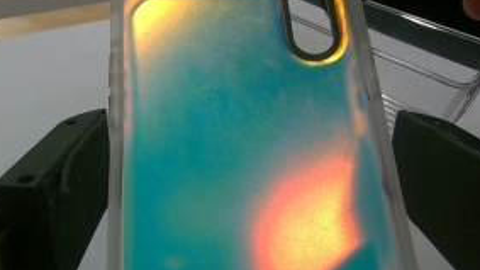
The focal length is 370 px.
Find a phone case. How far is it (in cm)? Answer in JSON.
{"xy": [260, 243], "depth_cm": 8.0}
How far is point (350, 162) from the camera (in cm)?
8.4
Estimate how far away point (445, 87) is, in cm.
23.3
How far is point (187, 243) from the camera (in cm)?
8.0
